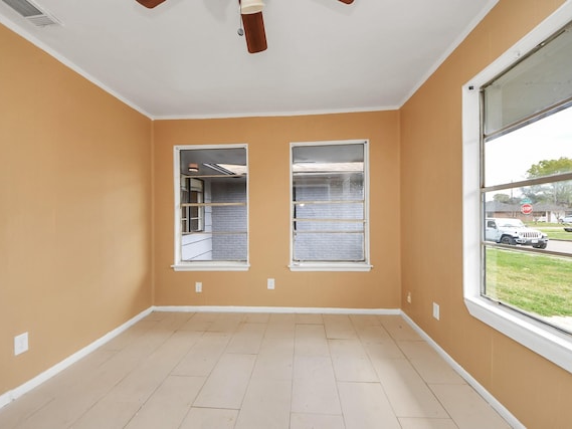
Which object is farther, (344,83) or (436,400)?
(344,83)

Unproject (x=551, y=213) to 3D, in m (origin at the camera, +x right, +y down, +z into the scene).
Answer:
(1.44, -0.01, 1.36)

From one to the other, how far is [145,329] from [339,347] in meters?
2.12

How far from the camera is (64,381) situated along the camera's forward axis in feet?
6.19

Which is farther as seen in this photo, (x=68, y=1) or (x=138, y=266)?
(x=138, y=266)

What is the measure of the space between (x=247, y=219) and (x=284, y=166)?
2.78ft

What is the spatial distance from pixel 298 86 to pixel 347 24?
884mm

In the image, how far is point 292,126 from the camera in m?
3.20

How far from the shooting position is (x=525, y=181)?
1.49 m

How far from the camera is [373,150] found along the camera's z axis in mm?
3146

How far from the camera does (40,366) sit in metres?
1.86

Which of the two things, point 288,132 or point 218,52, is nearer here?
point 218,52

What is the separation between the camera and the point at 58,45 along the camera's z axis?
193cm

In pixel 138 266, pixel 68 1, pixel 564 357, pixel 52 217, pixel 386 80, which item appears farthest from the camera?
pixel 138 266

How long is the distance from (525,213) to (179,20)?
8.39ft

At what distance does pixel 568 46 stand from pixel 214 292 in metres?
3.61

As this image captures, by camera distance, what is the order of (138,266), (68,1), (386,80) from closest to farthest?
(68,1) → (386,80) → (138,266)

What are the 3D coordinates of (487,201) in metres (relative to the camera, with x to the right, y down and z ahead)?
(1.47, -0.10, 1.83)

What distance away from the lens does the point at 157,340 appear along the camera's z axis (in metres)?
2.51

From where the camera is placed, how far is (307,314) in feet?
10.2

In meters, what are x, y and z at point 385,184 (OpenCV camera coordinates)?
(1.26, -0.38, 3.14)

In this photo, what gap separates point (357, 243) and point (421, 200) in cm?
102

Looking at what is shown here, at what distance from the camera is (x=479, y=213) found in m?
1.86
